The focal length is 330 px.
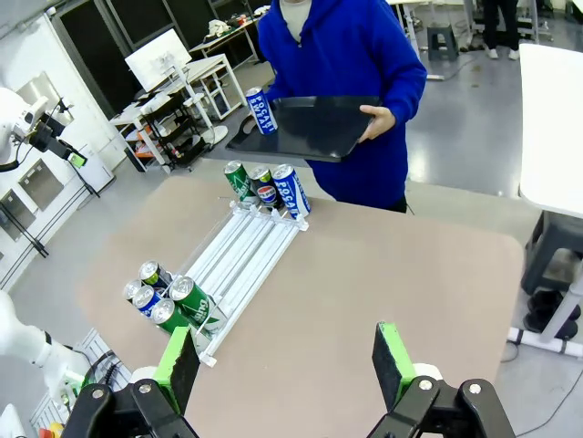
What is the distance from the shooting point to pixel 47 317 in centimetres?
242.2

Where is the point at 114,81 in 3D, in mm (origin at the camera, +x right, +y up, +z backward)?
(-2466, 2023, -3827)

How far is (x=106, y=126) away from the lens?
3.926m

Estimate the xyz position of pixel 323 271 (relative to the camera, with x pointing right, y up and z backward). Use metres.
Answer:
(0.064, -0.088, -0.666)

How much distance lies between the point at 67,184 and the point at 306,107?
4.173 meters

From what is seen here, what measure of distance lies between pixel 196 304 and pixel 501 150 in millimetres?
2260

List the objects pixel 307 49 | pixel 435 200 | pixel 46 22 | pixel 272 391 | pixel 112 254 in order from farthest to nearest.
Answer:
1. pixel 46 22
2. pixel 435 200
3. pixel 112 254
4. pixel 307 49
5. pixel 272 391

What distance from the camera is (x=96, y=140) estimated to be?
12.677ft

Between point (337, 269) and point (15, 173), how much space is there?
433.6 cm

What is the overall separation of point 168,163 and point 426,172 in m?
2.625

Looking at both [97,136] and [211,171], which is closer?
[211,171]

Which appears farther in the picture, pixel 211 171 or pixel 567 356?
pixel 211 171

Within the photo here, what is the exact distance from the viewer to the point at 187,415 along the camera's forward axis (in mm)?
536

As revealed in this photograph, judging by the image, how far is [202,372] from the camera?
0.591 m

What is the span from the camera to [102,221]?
10.617 ft

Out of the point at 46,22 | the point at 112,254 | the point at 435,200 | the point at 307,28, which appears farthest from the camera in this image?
the point at 46,22

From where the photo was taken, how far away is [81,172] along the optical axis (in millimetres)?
3600

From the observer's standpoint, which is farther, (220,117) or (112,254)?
(220,117)

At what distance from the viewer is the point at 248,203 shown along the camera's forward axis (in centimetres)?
87.8

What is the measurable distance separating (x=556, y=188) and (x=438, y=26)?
340.4 centimetres

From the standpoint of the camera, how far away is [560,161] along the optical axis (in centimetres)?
63.7

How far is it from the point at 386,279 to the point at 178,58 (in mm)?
3160

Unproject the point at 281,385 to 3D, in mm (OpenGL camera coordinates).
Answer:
(-18, -270, -527)
